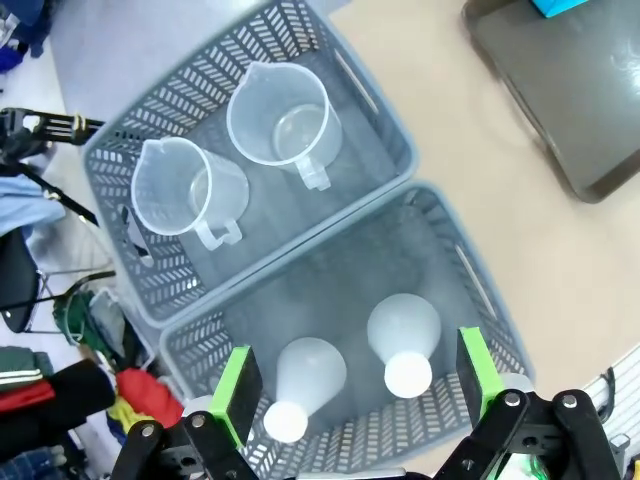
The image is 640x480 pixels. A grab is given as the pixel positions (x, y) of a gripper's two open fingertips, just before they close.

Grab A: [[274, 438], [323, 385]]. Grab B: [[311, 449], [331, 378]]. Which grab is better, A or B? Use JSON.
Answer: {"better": "A", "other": "slips"}

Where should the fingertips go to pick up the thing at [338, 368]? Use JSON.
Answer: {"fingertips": [[262, 388], [326, 424]]}

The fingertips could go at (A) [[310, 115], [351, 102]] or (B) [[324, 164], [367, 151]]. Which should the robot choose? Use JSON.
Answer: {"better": "A", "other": "finger_hits_object"}

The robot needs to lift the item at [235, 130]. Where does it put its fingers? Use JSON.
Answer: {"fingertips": [[263, 182], [284, 147]]}

